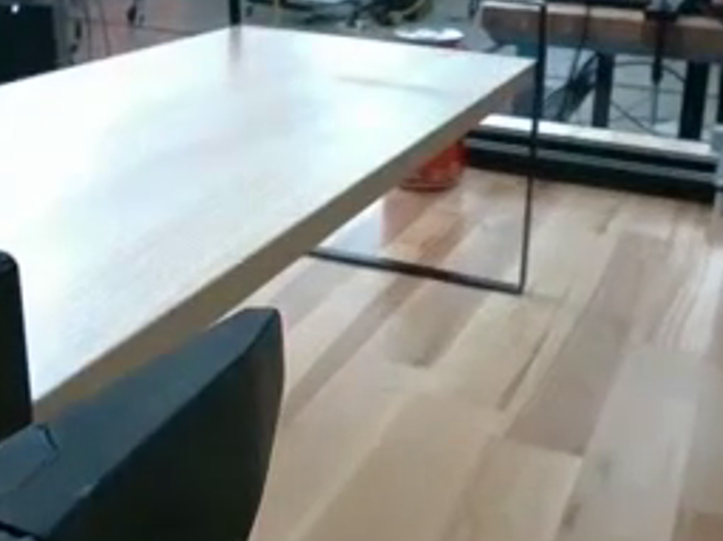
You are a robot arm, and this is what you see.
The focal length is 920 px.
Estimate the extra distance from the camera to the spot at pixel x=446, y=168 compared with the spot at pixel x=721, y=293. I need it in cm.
Roughly 17.8 centimeters
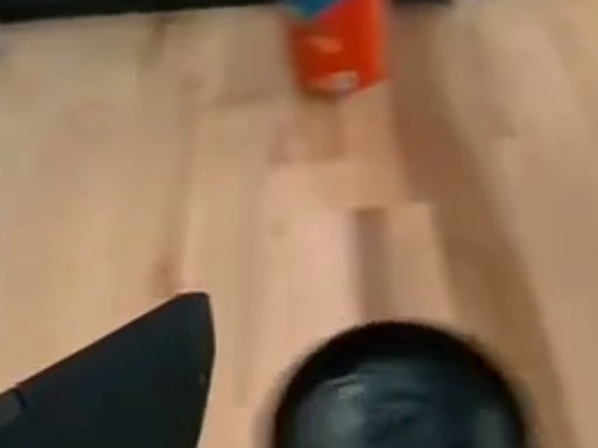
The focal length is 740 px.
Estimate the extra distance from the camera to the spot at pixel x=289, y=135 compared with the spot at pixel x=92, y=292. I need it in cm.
Roughly 6.6 centimeters
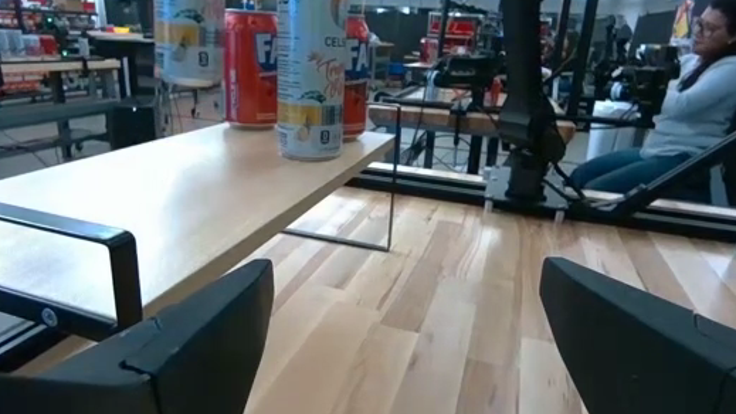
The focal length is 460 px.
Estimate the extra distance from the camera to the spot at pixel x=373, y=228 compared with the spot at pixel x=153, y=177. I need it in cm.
Roughly 31.6 centimeters
